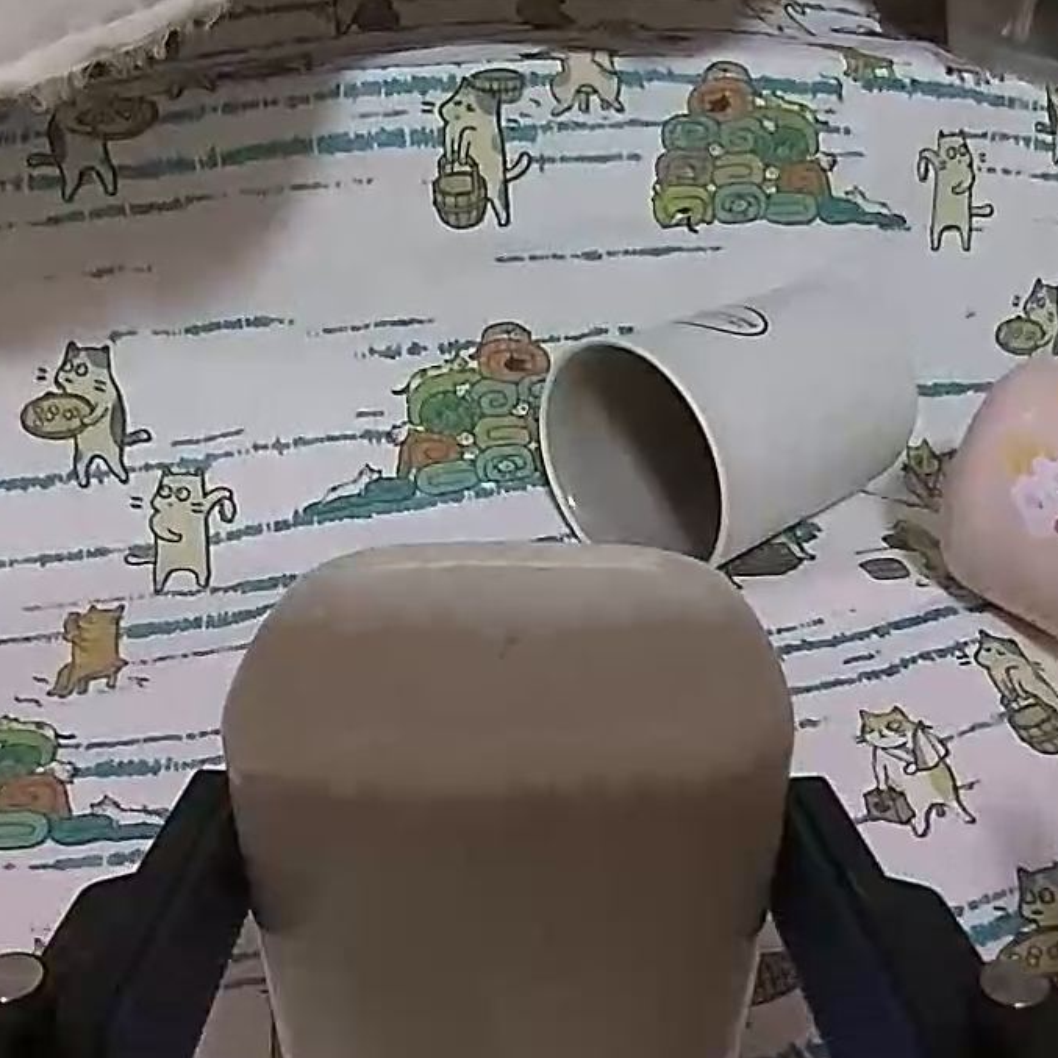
If a curtain were drawn across the photo starting from the right edge, would the cat-print cloth at pixel (x=7, y=438) be hidden before the centre is?

no

To push the white cup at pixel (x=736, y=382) aside, should the gripper travel along the right or left part of the frame?

right

If the cat-print cloth at pixel (x=7, y=438) were pushed sideways toward the image's middle, would it go right or left?

right

